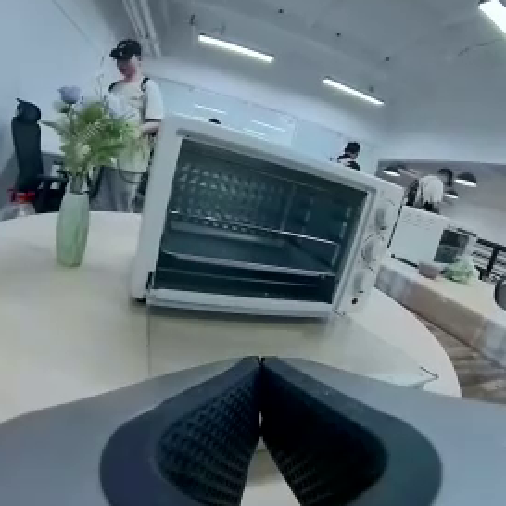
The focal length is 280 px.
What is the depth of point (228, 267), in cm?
44.2
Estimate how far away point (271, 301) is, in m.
0.462
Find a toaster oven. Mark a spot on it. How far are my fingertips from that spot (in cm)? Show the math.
Where the fingertips would meet: at (279, 354), depth ≈ 11.0 cm
Toaster oven: at (254, 227), depth ≈ 65.6 cm
Forward = object depth − fingertip depth = 65.6 − 11.0 = 54.6 cm
Right of the fingertips ≈ -2.2 cm
Down from the fingertips ≈ -5.0 cm
Distance = √(forward² + right² + down²) = √(54.6² + (-2.2)² + (-5.0)²) = 54.9 cm
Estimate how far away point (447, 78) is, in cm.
455.6
